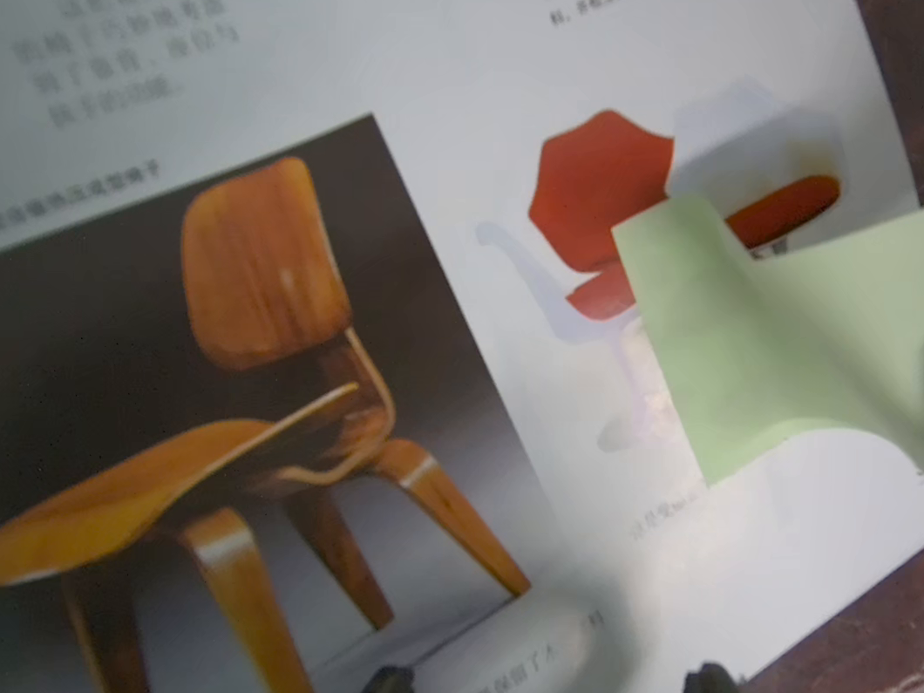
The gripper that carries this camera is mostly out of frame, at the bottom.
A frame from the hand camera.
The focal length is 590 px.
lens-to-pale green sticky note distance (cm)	8.2
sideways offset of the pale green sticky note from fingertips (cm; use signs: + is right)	4.5
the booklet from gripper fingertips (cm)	9.9
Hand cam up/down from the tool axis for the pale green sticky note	up
